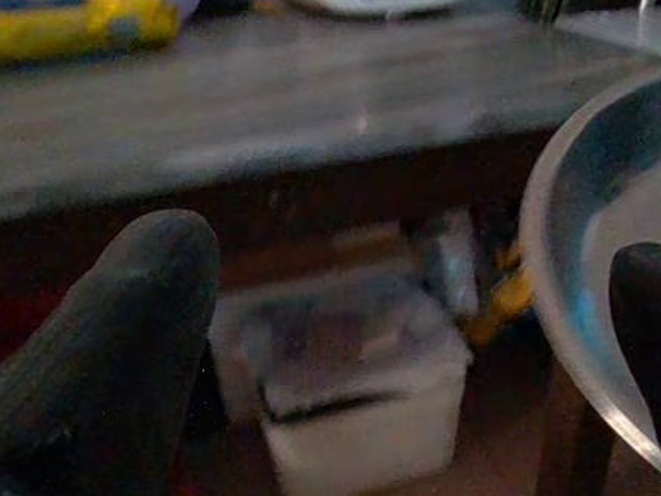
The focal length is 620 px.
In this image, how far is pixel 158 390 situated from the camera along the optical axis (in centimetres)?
7.8

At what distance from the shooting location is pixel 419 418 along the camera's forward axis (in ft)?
2.985

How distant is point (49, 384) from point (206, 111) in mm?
439

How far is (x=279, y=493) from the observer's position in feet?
3.298

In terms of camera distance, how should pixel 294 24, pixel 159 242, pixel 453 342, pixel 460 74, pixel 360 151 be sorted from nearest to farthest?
pixel 159 242, pixel 360 151, pixel 460 74, pixel 294 24, pixel 453 342

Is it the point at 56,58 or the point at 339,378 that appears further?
the point at 339,378

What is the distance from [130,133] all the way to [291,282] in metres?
0.579

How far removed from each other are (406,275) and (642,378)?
93.8cm

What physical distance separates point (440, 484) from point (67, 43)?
2.697ft

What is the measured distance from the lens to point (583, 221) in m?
0.181

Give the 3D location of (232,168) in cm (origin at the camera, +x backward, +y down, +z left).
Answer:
(-40.2, -5.2, 6.4)

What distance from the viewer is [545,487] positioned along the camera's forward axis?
82.9 cm

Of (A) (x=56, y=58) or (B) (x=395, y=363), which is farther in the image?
(B) (x=395, y=363)

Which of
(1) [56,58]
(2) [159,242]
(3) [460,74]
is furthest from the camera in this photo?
(1) [56,58]

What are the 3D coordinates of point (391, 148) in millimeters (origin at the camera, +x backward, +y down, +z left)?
(-428, -70, -42)

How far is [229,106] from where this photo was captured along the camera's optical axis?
48.9 cm

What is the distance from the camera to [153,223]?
0.304ft

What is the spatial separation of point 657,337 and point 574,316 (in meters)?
0.058

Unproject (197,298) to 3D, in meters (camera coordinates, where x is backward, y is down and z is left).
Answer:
(-0.092, 0.007, 0.019)

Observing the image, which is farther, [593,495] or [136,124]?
[593,495]

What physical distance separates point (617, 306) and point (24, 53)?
0.674 m

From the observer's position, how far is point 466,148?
0.445 m

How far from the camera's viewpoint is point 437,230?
1.015 m
